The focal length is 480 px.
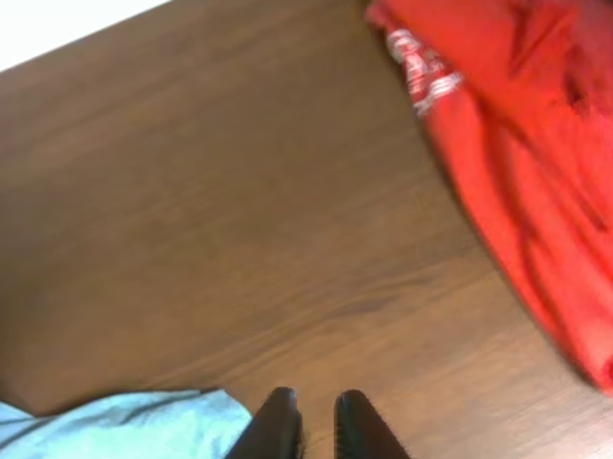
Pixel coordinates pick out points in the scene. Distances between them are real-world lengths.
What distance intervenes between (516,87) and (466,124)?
5.3 centimetres

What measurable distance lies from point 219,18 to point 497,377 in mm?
464

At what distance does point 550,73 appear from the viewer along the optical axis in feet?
1.417

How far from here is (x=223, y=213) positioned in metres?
0.449

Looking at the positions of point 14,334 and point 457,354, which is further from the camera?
point 14,334

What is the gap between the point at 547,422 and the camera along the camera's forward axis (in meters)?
0.362

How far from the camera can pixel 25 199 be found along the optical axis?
1.542ft

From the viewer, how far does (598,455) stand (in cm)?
35.0

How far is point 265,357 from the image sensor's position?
396 mm

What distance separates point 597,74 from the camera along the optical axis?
0.432 m

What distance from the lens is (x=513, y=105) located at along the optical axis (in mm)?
423

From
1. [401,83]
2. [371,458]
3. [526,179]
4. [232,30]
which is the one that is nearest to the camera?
[371,458]

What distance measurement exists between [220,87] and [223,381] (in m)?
0.296

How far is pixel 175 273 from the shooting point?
430 mm

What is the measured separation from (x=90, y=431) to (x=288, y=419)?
0.365 meters

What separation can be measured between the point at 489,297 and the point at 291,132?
0.242 m

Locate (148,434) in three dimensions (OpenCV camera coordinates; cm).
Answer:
(-12.2, 15.8, 36.7)

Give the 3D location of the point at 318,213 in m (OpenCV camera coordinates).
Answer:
(0.011, -0.015, 0.443)

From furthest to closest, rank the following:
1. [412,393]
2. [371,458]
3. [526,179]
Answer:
[526,179], [412,393], [371,458]

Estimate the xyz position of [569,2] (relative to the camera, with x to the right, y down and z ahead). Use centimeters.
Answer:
(26.3, -22.8, 47.5)

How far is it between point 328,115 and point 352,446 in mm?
437

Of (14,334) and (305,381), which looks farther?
(14,334)
